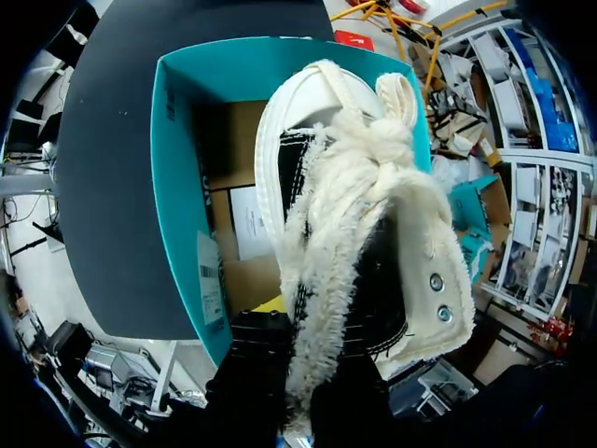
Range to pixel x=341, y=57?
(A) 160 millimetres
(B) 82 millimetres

(A) 160 millimetres

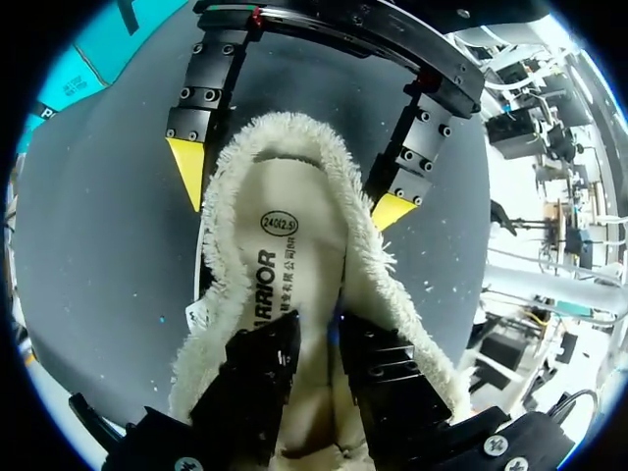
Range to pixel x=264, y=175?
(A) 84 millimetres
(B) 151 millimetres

(A) 84 millimetres

